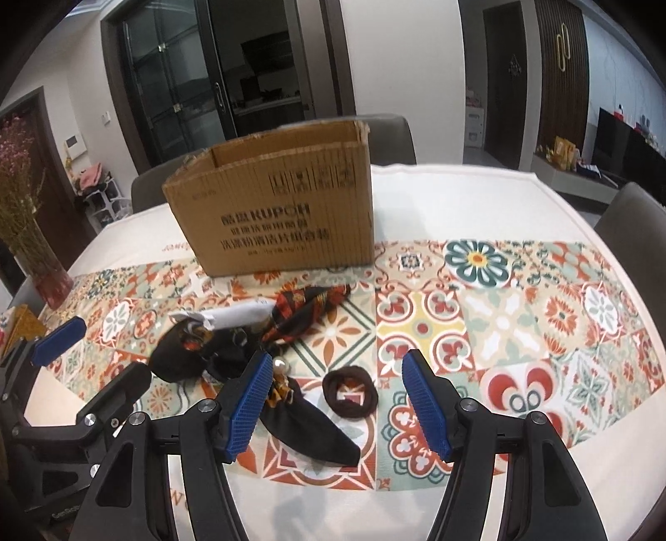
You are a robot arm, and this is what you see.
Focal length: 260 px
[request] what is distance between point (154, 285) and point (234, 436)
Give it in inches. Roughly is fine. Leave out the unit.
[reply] 15
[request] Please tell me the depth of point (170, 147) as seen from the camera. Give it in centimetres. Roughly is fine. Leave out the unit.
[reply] 131
